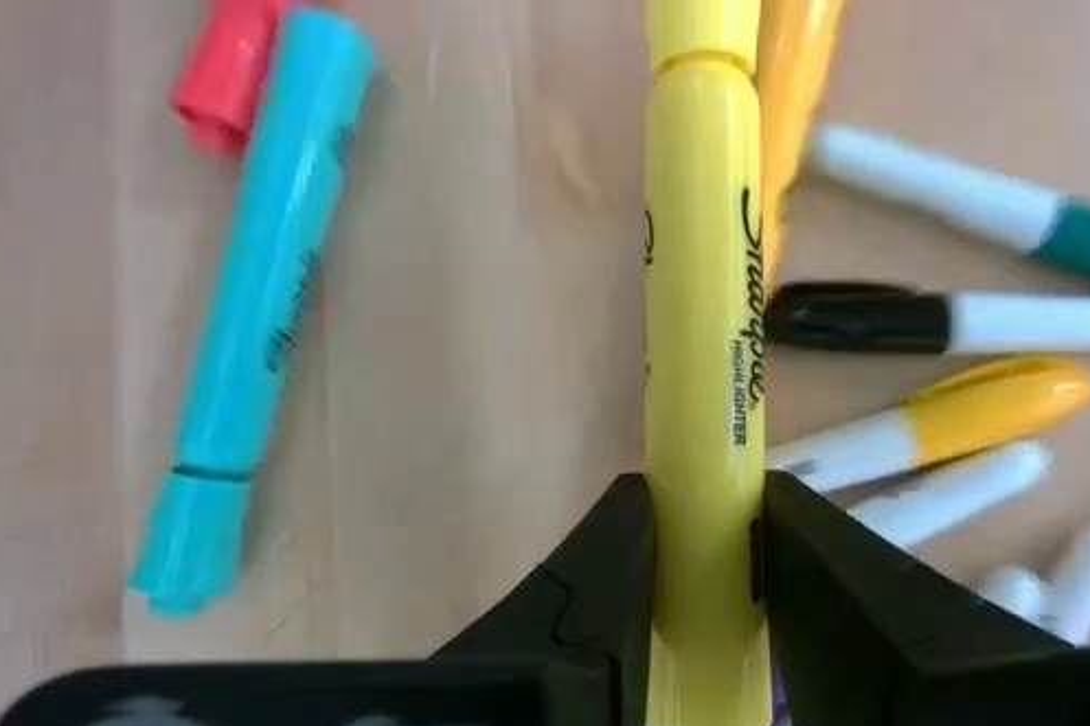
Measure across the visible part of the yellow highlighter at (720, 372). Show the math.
True size ≈ 1.6 cm
Edges: (647, 373), (763, 372)
Apparent size = √((763 - 647)² + (373 - 372)²) = 116 px
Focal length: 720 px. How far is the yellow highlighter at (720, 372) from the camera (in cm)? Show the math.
Depth = focal length × true size / apparent size = 720 × 1.6 / 116 = 9.9 cm
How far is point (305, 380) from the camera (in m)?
0.154
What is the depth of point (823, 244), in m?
0.150
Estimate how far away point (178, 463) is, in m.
0.140
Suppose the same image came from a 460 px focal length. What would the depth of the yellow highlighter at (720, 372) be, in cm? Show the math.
Depth = focal length × true size / apparent size = 460 × 1.6 / 116 = 6.3 cm
